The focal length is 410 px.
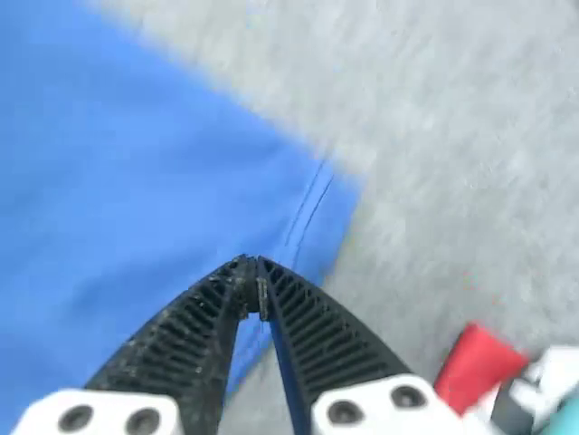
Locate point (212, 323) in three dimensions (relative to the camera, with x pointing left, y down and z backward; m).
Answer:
(0.018, 0.027, -0.101)

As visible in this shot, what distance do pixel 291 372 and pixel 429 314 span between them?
0.152m

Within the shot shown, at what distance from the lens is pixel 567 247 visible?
248 millimetres

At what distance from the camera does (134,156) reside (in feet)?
0.626

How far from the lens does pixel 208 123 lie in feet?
0.648

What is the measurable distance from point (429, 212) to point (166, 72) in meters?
0.154

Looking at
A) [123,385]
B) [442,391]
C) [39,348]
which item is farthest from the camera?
[442,391]

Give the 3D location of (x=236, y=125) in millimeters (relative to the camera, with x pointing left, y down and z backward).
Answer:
(23, -42, -201)

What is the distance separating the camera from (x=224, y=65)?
0.670 feet

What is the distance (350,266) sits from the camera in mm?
213

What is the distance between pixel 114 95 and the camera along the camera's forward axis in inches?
7.50

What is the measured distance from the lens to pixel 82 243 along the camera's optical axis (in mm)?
184

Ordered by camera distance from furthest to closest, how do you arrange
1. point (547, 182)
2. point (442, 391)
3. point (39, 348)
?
1. point (547, 182)
2. point (442, 391)
3. point (39, 348)

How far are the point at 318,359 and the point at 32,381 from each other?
14.9 centimetres

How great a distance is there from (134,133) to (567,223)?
0.826 feet

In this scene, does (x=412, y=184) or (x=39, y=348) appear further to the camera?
(x=412, y=184)

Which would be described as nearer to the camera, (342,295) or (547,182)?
(342,295)

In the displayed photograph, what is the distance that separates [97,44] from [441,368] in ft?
0.773

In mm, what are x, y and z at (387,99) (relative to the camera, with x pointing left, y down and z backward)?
(-56, -61, -225)

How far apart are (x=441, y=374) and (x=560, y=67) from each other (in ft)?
0.656

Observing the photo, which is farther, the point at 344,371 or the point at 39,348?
the point at 39,348

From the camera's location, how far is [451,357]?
0.217 m

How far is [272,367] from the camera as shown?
20.0cm
